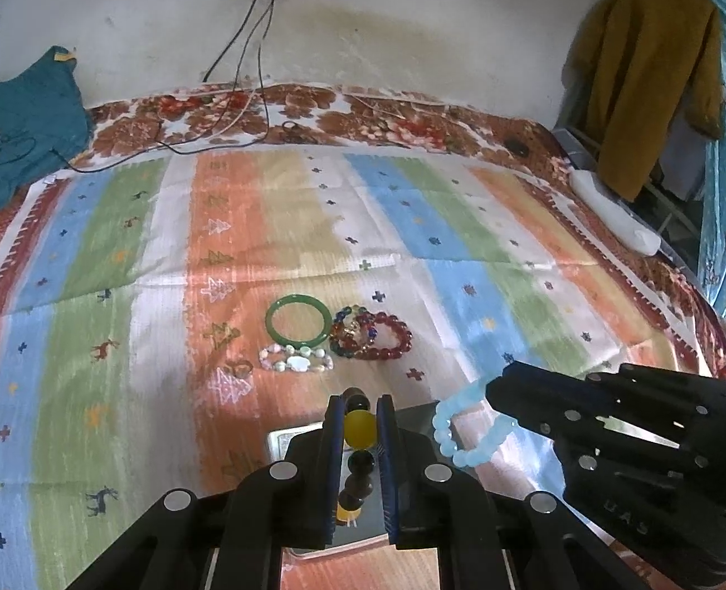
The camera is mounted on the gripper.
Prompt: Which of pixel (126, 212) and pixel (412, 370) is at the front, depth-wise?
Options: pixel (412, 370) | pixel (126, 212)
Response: pixel (412, 370)

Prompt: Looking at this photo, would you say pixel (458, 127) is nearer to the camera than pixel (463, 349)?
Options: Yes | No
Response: No

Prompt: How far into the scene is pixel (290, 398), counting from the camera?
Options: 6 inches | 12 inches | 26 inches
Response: 12 inches

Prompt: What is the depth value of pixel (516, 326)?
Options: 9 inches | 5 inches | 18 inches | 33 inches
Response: 18 inches

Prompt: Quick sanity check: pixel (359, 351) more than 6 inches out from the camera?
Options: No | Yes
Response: Yes

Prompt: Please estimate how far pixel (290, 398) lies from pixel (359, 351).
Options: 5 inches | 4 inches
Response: 4 inches

